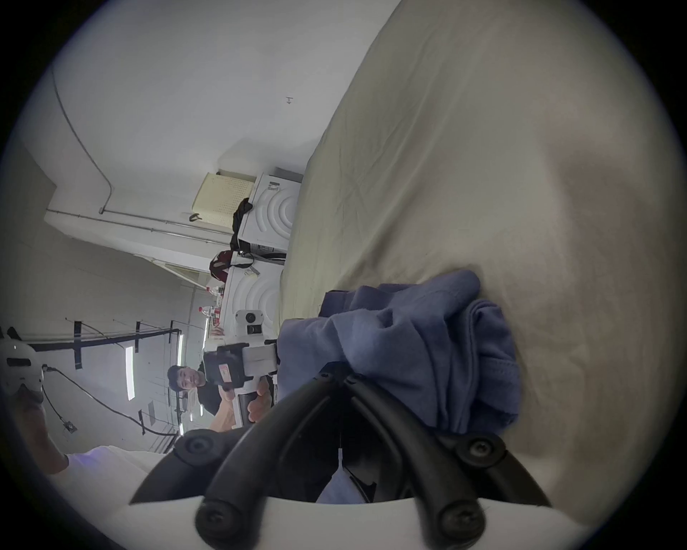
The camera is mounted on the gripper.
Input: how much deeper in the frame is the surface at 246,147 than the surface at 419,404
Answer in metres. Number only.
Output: 1.107
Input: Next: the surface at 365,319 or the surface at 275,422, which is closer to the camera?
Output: surface at 275,422
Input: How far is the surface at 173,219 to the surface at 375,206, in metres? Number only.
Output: 2.512
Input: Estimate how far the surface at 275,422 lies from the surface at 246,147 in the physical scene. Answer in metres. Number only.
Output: 1.636
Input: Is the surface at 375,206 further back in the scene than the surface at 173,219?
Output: Nope
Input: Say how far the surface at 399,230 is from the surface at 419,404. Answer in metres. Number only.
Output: 0.115
